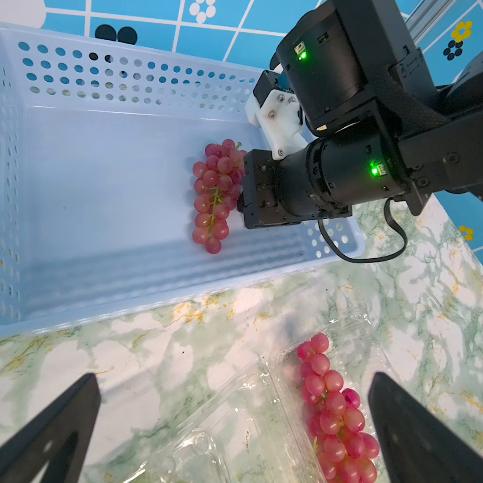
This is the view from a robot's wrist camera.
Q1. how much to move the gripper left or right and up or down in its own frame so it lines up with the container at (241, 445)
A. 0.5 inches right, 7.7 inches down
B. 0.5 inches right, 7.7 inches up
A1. A. 0.5 inches right, 7.7 inches down

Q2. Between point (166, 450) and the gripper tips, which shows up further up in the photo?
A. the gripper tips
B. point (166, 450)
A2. A. the gripper tips

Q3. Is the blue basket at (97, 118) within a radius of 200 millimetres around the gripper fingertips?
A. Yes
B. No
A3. B. No

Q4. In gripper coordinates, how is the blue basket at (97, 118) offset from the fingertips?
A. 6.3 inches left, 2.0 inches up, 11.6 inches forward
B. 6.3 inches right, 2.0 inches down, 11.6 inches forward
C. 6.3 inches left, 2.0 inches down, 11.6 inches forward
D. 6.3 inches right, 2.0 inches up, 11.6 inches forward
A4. A. 6.3 inches left, 2.0 inches up, 11.6 inches forward

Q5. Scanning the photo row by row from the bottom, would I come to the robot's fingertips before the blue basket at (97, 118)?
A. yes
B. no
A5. A. yes

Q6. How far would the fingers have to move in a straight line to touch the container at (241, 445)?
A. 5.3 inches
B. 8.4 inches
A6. B. 8.4 inches

